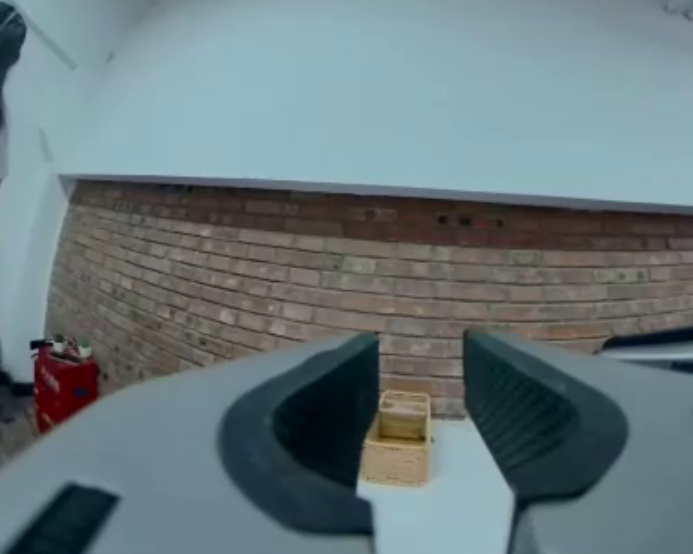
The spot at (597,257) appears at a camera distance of 663 mm.
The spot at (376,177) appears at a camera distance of 752 mm.
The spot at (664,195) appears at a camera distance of 479 mm.
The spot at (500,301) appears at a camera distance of 754 mm.
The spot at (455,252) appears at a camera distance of 804 mm.
